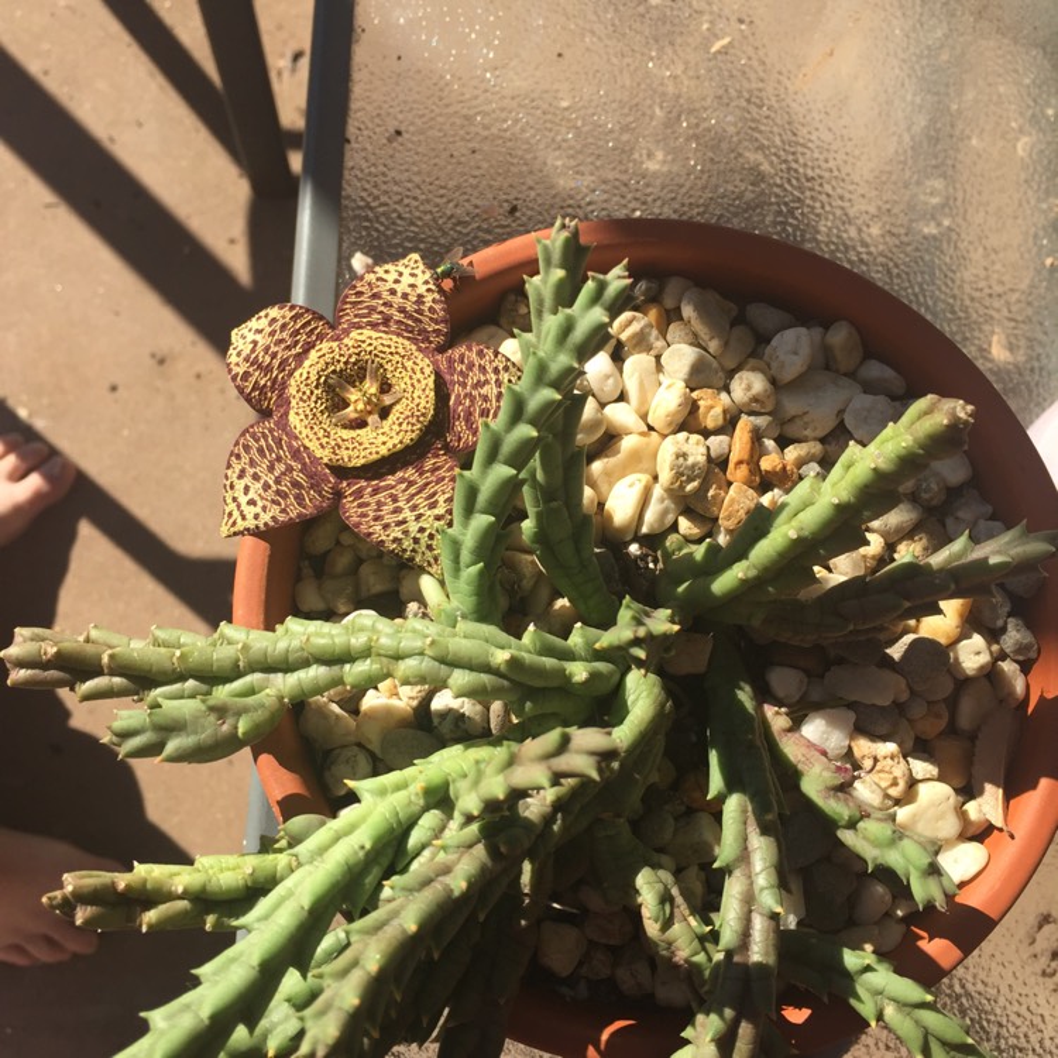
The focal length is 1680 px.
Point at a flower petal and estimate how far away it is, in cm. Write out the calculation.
Position in the image: (405, 507)
Endpoints: (363, 536), (457, 469)
Apparent span = sqrt((457 - 363)**2 + (536 - 469)**2) = 115 px
Real span ~ 2.6 cm
Depth = focal length * real span / apparent span = 1680 * 2.6 / 115 = 38.0 cm
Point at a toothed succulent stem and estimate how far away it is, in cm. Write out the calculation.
Position in the image: (526, 416)
Endpoints: (456, 608), (574, 227)
Apparent span = sqrt((574 - 456)**2 + (608 - 227)**2) = 399 px
Real span ~ 7.9 cm
Depth = focal length * real span / apparent span = 1680 * 7.9 / 399 = 33.3 cm
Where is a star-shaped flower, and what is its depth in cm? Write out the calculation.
Position in the image: (360, 412)
Endpoints: (236, 533), (445, 302)
Apparent span = sqrt((445 - 236)**2 + (533 - 302)**2) = 312 px
Real span ~ 7.2 cm
Depth = focal length * real span / apparent span = 1680 * 7.2 / 312 = 38.8 cm
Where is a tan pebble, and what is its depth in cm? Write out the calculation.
Position in the image: (744, 454)
Endpoints: (744, 418), (744, 484)
Apparent span = 484 - 418 = 66 px
Real span ~ 1.6 cm
Depth = focal length * real span / apparent span = 1680 * 1.6 / 66 = 40.7 cm
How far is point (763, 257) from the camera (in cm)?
40.2
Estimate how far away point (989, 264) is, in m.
0.457
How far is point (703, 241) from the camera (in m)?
0.402
